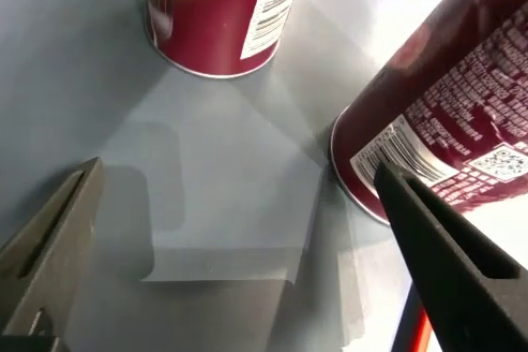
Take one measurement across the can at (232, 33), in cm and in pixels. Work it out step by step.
Actual span ≈ 6.0 cm
Endpoints: (148, 33), (281, 33)
Span in the image = 281 - 148 = 133 px
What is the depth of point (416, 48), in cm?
10.3
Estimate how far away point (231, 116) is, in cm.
15.8
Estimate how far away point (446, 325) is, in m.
0.088
